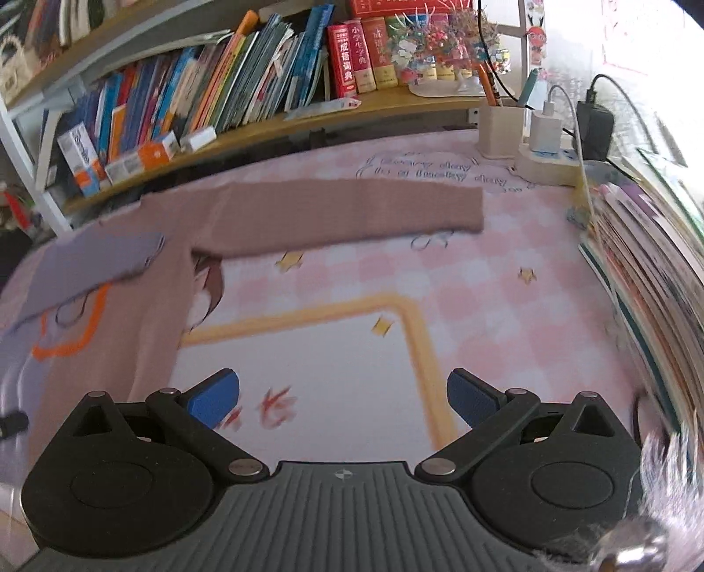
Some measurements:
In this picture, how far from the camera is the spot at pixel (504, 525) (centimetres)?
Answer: Around 3.8 cm.
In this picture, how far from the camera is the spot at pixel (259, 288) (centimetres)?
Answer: Around 27.5 cm.
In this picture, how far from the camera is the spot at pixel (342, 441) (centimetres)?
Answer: Around 17.8 cm.
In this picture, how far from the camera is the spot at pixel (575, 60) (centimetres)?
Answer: Around 29.8 cm.
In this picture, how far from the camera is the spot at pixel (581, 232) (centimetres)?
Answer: Around 25.0 cm.
